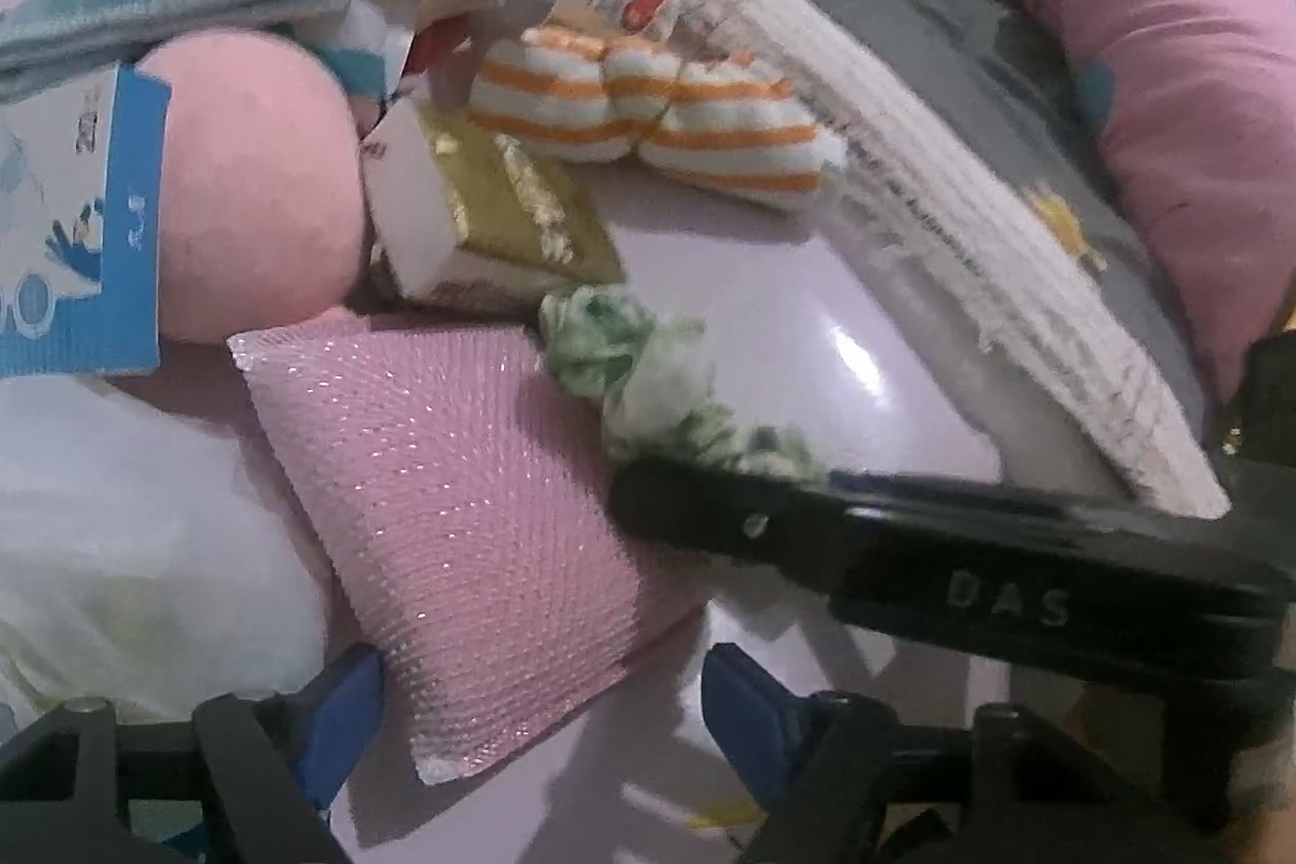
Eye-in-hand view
The true length of the pink cloth at <447, 478>, not its pixel size, is 0.10 m.
Looking at the striped towel roll and the pink cloth at <447, 478>, what sits nearer the lens is the pink cloth.
